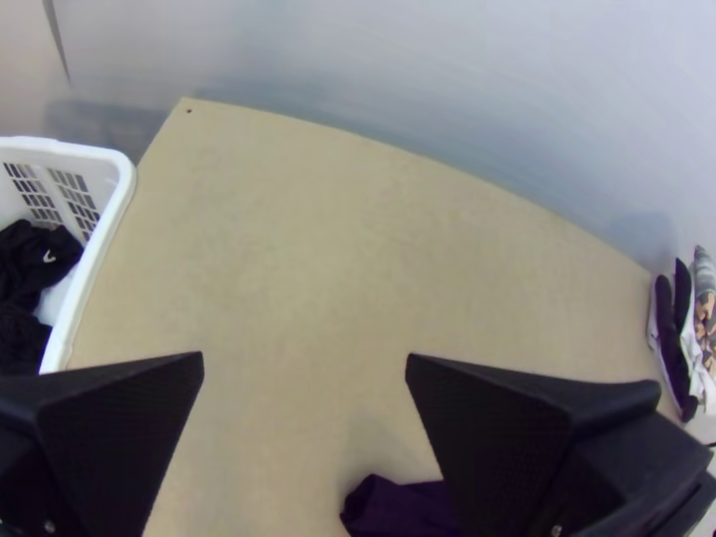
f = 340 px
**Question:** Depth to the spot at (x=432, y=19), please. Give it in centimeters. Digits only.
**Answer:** 37.1

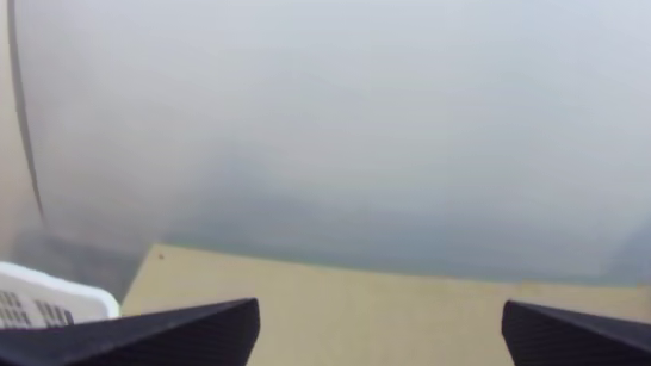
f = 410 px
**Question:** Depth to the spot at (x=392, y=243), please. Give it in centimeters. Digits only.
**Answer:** 72.6

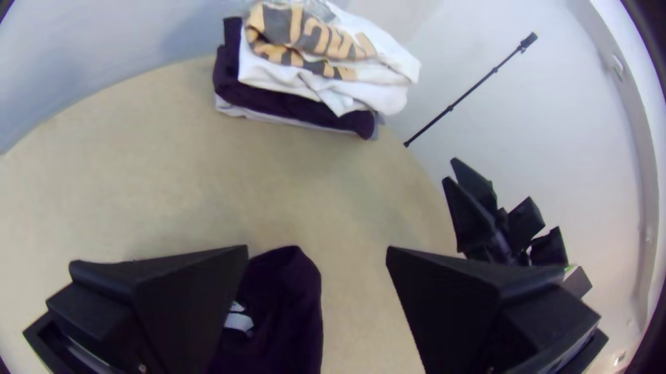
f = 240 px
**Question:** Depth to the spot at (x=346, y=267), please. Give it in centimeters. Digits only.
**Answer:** 31.9

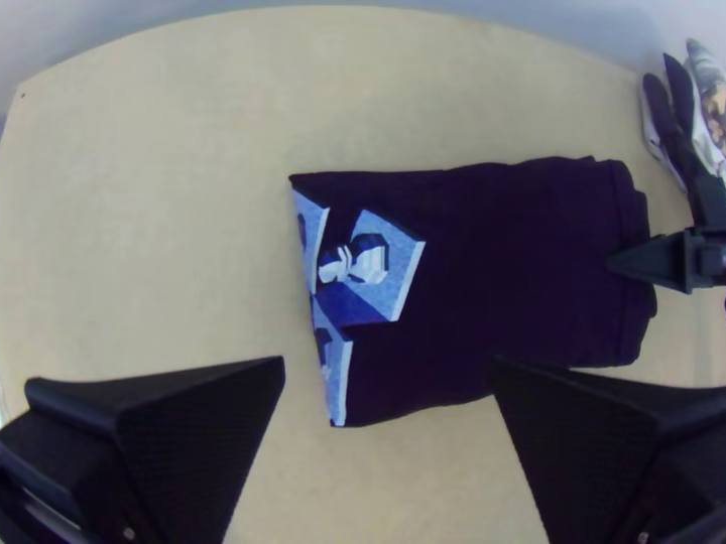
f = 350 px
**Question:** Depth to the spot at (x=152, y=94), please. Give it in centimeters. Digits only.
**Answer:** 25.5

